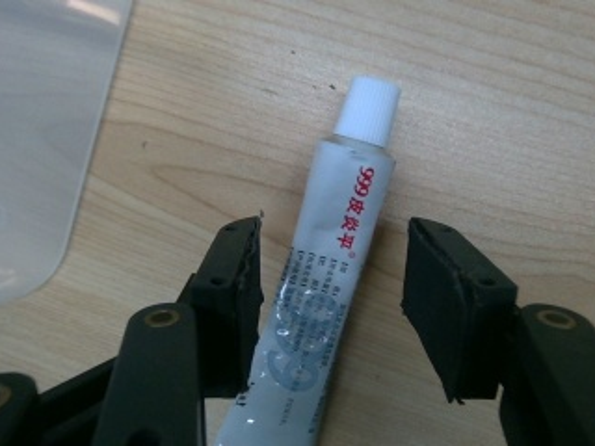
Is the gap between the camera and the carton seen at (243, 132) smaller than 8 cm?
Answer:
Not visible
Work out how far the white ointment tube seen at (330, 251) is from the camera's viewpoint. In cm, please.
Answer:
~10.4 cm
